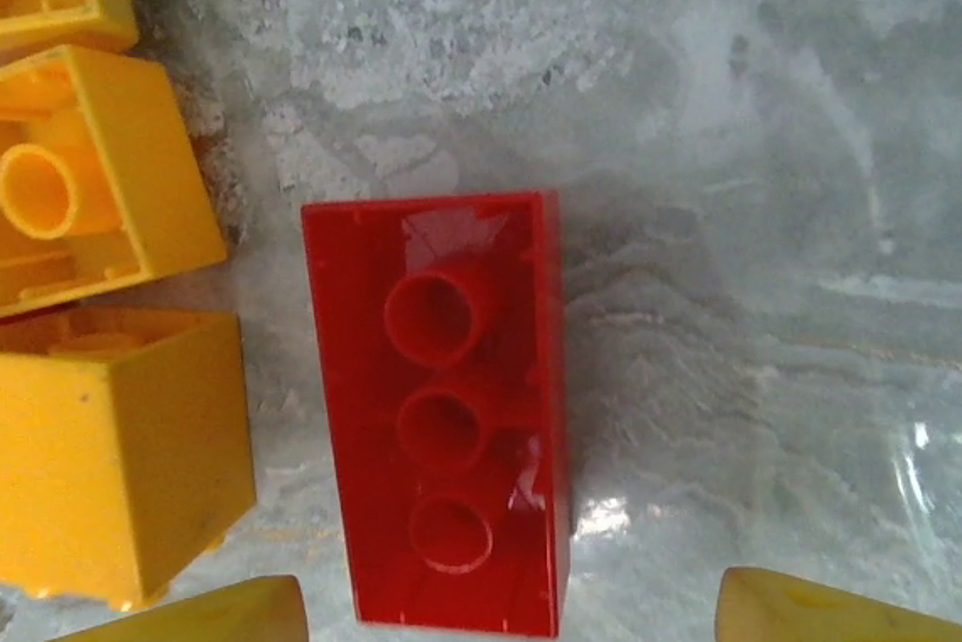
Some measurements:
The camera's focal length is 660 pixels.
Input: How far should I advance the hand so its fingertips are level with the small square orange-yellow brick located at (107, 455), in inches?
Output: 0.3
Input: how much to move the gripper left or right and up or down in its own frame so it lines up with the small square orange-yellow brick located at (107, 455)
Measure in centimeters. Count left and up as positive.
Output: 5.6, 2.1
